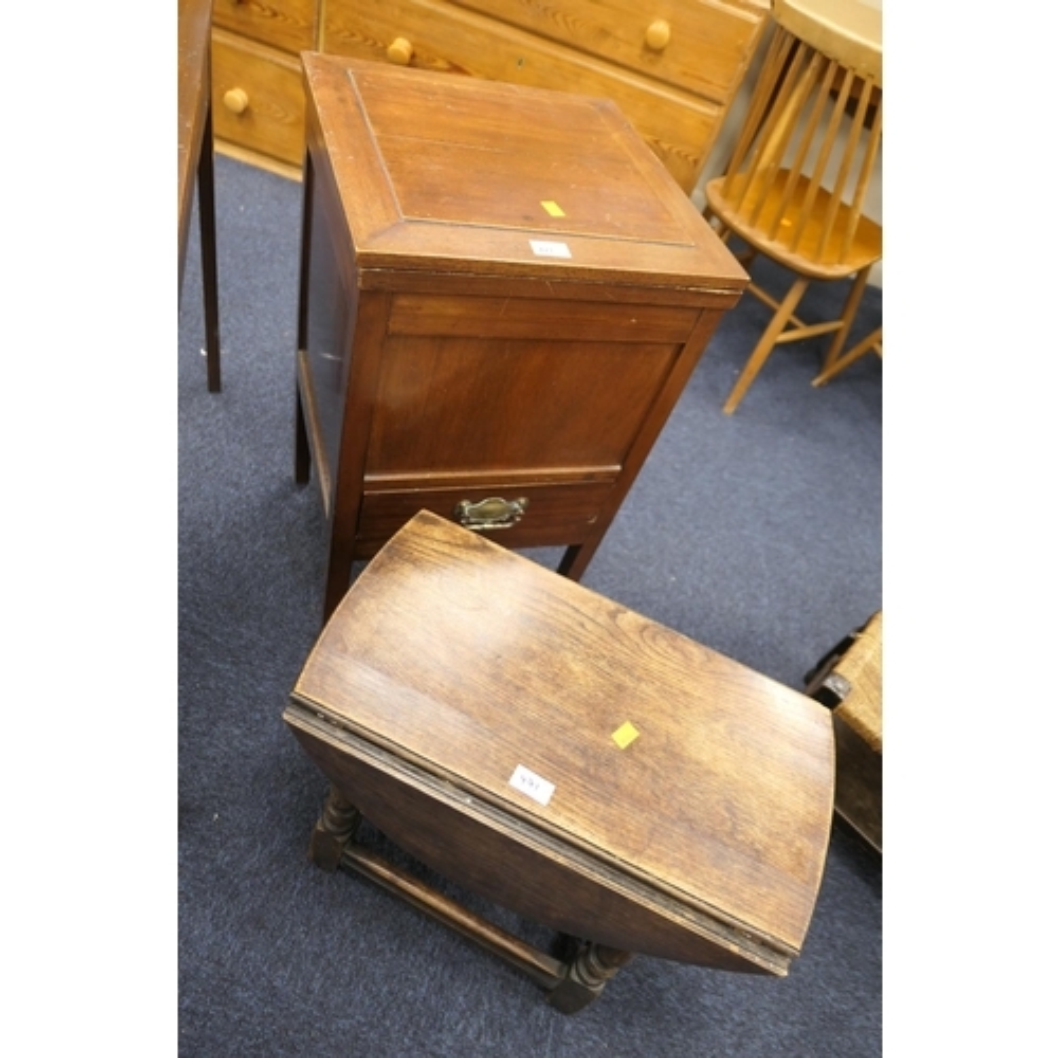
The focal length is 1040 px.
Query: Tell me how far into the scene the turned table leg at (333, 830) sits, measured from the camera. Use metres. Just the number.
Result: 1.42
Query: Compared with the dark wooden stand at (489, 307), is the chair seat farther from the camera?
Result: Yes.
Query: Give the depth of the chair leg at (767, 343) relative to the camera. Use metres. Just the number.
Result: 2.28
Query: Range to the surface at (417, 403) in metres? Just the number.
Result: 1.33
